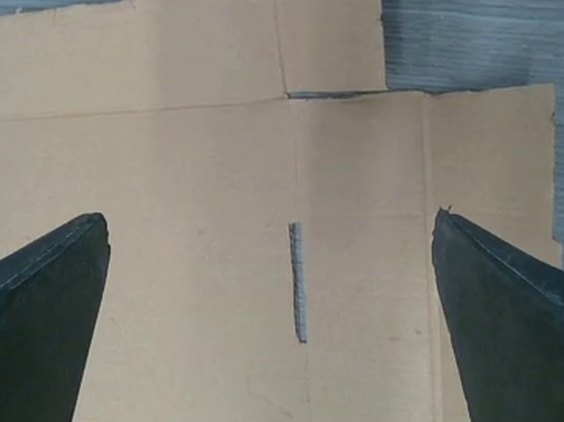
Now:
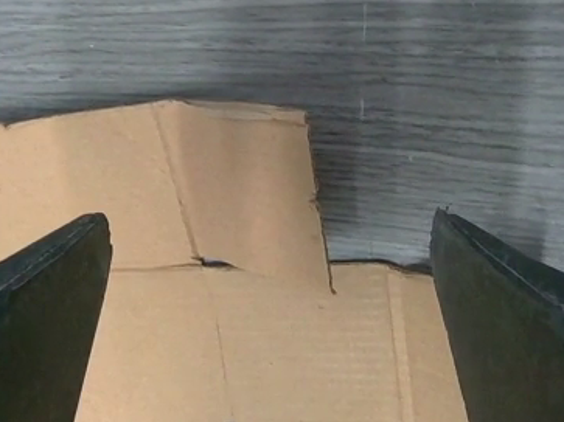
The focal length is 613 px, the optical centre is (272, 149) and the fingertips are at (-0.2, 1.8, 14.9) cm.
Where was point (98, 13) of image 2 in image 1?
out of view
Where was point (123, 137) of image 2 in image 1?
[245, 0]
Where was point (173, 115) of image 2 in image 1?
out of view
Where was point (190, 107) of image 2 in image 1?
out of view
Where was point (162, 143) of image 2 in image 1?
[273, 4]
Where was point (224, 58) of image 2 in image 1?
out of view
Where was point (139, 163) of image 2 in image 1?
[253, 20]
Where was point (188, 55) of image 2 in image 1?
out of view
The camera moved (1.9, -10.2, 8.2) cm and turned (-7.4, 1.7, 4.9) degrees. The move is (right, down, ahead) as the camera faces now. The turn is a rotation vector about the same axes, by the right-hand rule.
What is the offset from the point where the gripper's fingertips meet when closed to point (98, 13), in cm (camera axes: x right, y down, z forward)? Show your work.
Match in image 1: out of view, so can't triangulate
Depth by eye ≈ 20.2 cm
Right of the camera = (x − centre x) × depth ÷ focal length = (98 − 272) × 20.2 ÷ 613 = -5.7 cm
Down from the camera = (y − centre y) × depth ÷ focal length = (13 − 149) × 20.2 ÷ 613 = -4.5 cm
Offset = (right, down, depth) − fingertips = (-5.7, -4.5, 20.2) − (-0.2, 1.8, 14.9) = (-5.5, -6.3, 5.3) cm
Between the fingers? no
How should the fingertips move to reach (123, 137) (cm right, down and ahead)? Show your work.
Match in image 1: (245, 0)
Lens distortion: small
Without the rotation = (245, 0) rotated by (7.4, -1.7, -4.9) degrees = (209, -84)
Disparity in y = -84 − 137 = -221 px
Pixels from centre = -84 − 149 = -233 px
Depth = (focal length × move down − pixels from centre × move ahead) ÷ disparity = (613 × (-10.2) − (-233) × 8.2) ÷ (-221) = (-6252.6 − (-1910.6)) ÷ (-221) = -4342 ÷ (-221) = 19.6 cm
Right of the camera = (x − centre x) × depth ÷ focal length = (123 − 272) × 19.6 ÷ 613 = -4.8 cm
Down from the camera = (y − centre y) × depth ÷ focal length = (137 − 149) × 19.6 ÷ 613 = -0.4 cm
Offset = (right, down, depth) − fingertips = (-4.8, -0.4, 19.6) − (-0.2, 1.8, 14.9) = (-4.6, -2.2, 4.7) cm
Between the fingers? no
